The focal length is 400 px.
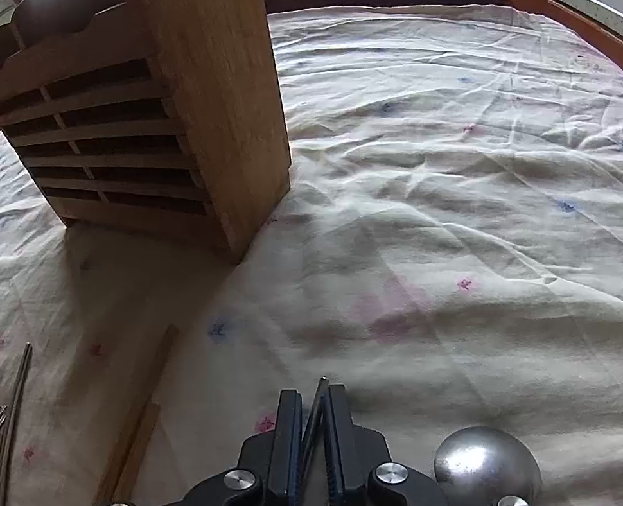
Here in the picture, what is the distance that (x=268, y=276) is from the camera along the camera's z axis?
16.4cm

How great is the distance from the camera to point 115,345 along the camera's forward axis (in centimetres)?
15.0

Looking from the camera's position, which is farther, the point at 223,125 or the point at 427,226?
the point at 427,226

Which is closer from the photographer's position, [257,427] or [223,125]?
[257,427]

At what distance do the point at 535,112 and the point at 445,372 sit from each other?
0.685ft

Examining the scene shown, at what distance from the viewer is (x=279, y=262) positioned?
0.17 metres

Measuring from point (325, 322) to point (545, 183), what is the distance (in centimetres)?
13.8

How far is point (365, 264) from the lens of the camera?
6.28 inches

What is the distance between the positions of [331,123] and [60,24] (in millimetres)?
170

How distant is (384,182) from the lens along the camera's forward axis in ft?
0.64

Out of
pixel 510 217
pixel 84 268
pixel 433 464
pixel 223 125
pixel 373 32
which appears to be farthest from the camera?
pixel 373 32

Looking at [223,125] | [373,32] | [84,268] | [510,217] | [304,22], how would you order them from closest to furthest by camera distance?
[223,125] < [510,217] < [84,268] < [373,32] < [304,22]

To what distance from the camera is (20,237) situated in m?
0.22

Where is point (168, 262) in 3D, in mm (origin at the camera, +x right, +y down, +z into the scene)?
(-67, 3, 179)

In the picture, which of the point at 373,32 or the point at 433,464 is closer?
the point at 433,464

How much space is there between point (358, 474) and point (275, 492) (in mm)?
17

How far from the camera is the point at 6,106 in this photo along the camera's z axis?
0.488ft

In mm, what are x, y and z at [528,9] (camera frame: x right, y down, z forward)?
(442, -520, 613)

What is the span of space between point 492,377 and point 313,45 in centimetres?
35.1

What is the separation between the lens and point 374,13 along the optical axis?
401 millimetres

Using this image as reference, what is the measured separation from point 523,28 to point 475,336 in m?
0.41

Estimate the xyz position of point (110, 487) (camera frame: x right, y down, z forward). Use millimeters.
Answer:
(-71, 80, 107)

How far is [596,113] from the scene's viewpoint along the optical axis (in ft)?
0.75
